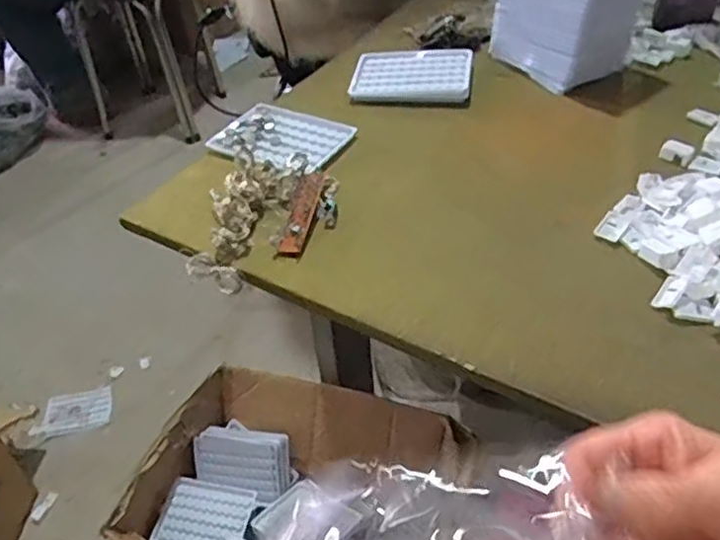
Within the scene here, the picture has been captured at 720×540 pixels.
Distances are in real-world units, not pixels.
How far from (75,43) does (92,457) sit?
1247 mm

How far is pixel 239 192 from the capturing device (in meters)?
0.593

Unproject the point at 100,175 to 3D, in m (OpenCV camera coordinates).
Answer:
(-0.805, -0.294, 2.087)

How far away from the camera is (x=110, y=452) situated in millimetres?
1302

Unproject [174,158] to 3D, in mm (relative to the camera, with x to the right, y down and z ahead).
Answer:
(-573, -344, 2079)

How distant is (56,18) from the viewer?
187.2cm

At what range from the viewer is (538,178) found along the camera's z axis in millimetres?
607

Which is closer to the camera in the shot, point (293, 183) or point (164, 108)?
point (293, 183)

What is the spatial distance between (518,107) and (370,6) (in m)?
0.391

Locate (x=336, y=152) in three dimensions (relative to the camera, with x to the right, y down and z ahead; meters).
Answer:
(-0.023, -0.116, 0.666)

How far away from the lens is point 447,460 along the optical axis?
2.779ft

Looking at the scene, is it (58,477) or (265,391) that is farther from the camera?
(58,477)

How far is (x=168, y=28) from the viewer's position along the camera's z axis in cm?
192.9

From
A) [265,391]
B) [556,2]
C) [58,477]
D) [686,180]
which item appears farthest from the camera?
[58,477]

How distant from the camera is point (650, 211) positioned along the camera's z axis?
1.810ft

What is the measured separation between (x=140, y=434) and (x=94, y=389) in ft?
0.458

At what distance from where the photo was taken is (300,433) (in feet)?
3.169

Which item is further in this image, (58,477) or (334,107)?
(58,477)

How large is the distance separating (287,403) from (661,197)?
23.50 inches

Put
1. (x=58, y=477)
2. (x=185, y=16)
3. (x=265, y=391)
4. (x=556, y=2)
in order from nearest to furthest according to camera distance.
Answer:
(x=556, y=2), (x=265, y=391), (x=58, y=477), (x=185, y=16)

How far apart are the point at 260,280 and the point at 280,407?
1.538 ft

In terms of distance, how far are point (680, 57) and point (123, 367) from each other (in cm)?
117.1

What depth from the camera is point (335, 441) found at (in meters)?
0.942
